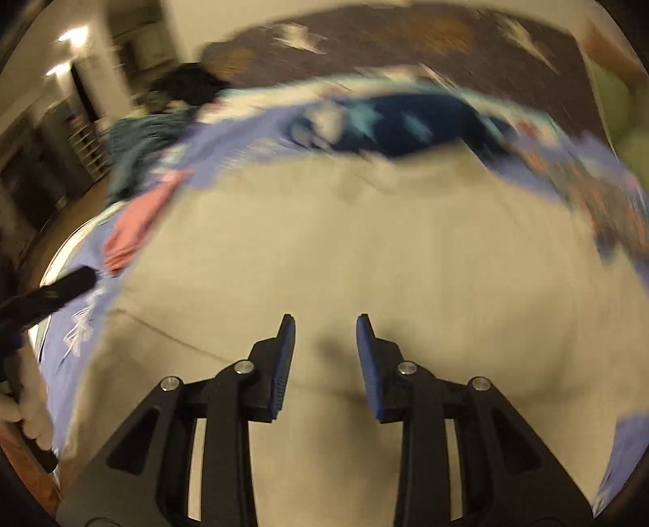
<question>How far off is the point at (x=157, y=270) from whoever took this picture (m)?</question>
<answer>About 0.21 m.</answer>
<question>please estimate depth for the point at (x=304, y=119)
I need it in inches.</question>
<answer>About 16 in.</answer>
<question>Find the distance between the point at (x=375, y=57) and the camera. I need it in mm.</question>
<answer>About 659 mm.</answer>
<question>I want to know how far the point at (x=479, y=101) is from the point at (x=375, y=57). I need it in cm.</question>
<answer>About 40 cm.</answer>
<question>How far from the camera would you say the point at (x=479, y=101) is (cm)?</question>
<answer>About 50 cm.</answer>
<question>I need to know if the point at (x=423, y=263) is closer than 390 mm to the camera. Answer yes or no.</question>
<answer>Yes.</answer>
